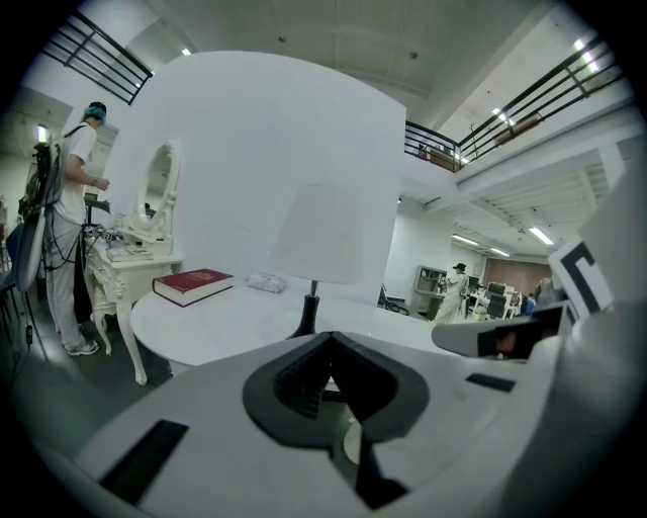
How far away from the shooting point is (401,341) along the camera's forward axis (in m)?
0.436

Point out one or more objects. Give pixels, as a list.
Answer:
- person (71, 201)

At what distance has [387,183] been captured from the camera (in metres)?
0.736

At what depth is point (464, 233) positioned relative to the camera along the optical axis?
11.725ft

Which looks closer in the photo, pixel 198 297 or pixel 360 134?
pixel 198 297

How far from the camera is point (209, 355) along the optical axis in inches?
9.18

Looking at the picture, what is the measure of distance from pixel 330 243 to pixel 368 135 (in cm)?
84.3

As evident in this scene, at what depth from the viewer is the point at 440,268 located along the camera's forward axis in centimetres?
339.9

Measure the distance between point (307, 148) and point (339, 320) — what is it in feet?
2.815

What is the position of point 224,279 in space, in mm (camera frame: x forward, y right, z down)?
(567, -415, 92)

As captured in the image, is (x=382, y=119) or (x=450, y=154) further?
(x=450, y=154)

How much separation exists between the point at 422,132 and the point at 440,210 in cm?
199.8

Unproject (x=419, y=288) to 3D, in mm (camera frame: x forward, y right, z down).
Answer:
(3341, 2295, 761)

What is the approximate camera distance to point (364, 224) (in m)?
0.756

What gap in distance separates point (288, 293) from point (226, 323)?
0.359 m

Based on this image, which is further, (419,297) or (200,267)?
(419,297)

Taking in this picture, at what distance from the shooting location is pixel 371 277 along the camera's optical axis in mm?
780

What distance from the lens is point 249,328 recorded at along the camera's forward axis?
0.370 meters
